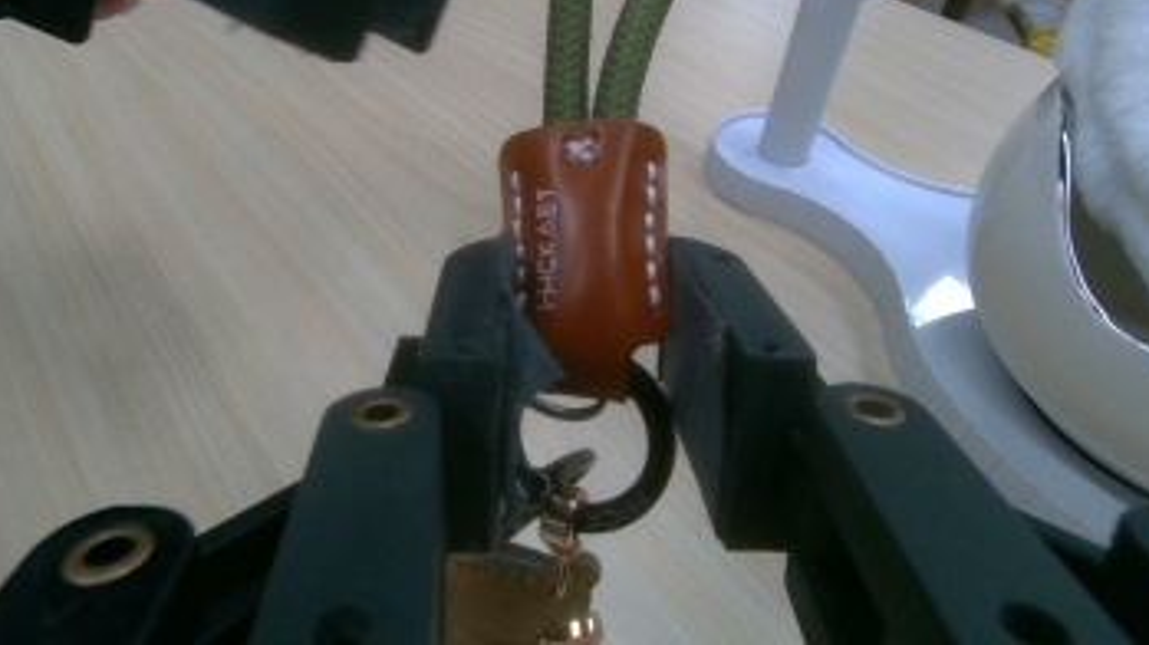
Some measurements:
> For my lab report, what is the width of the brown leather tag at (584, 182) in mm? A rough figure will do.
20mm
